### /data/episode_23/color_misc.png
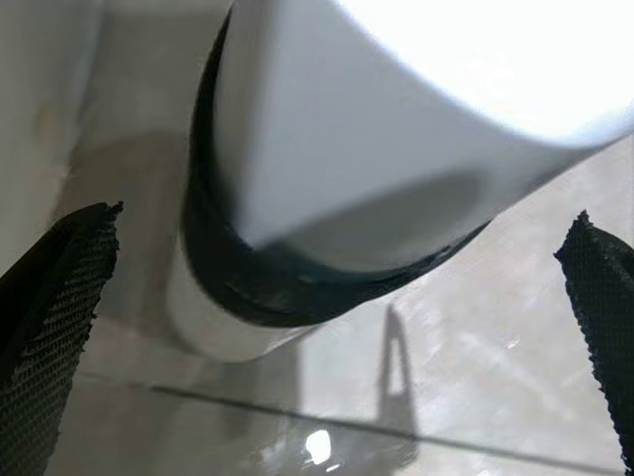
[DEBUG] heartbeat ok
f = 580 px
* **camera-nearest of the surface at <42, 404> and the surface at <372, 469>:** the surface at <42, 404>
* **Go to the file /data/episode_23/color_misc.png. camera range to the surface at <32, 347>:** 3 inches
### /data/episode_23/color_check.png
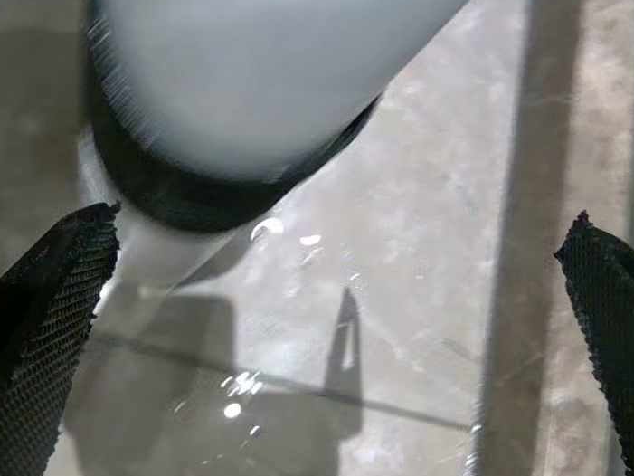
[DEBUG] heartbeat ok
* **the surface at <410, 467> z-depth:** 12 inches
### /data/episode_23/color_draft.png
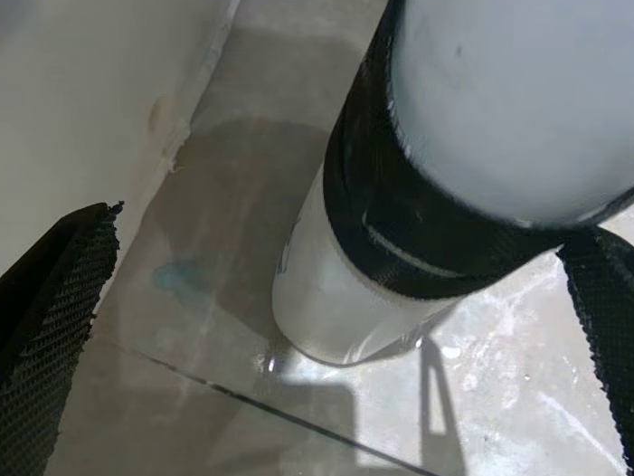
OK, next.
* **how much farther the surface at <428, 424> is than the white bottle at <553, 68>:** 8 inches
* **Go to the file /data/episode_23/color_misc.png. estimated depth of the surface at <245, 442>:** 10 inches
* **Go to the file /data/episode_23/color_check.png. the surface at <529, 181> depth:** 13 inches
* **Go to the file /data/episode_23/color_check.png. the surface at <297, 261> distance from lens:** 12 inches
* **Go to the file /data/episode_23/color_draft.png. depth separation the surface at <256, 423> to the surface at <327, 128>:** 2 inches
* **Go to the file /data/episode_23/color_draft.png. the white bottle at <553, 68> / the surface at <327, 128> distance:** 10 inches
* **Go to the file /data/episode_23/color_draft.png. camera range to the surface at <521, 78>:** 3 inches
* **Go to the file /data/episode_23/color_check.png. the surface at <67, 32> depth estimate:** 11 inches
